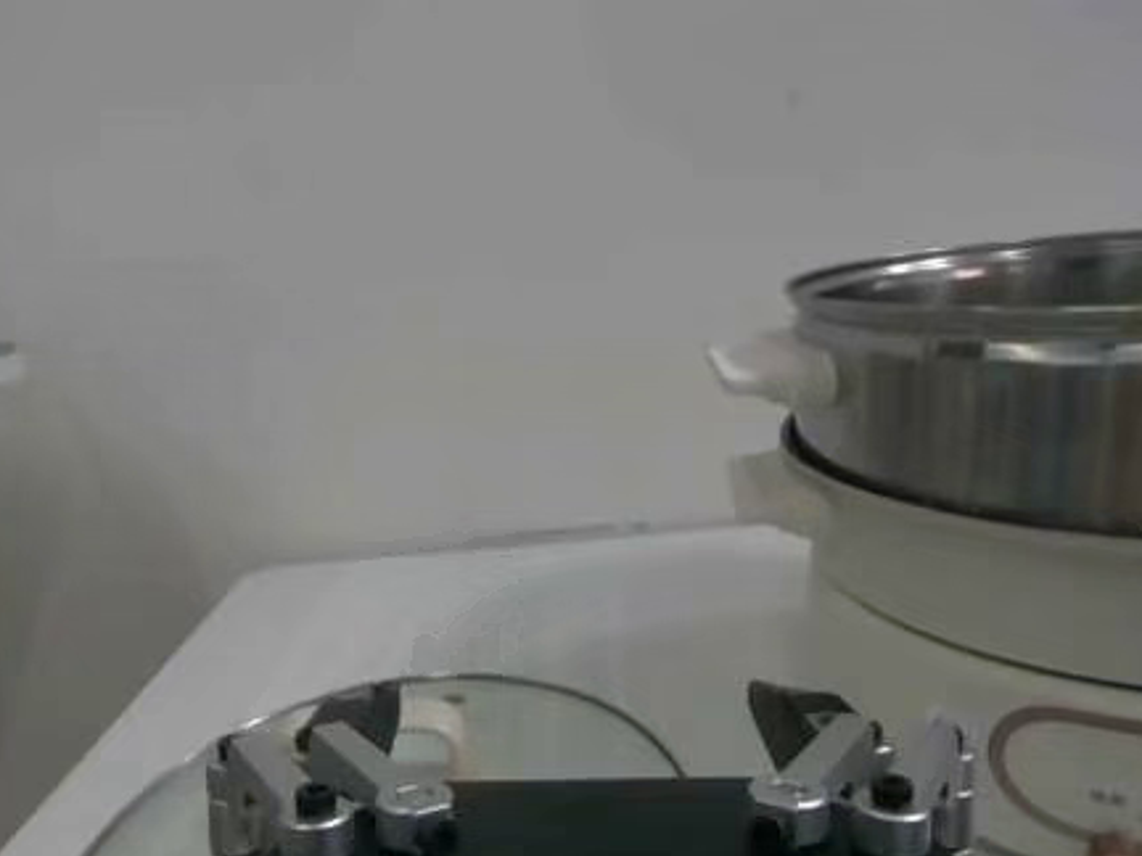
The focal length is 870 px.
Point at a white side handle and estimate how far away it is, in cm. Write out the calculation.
Location: (773, 365)
Opposite edges: (715, 369), (836, 369)
Size in pixels = 836 − 715 = 121 px
Real size ≈ 5.0 cm
Depth = focal length × real size / size in pixels = 870 × 5.0 / 121 = 36.0 cm
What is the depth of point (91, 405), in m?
0.717
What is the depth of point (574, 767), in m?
0.434
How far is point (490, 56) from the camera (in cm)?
62.4
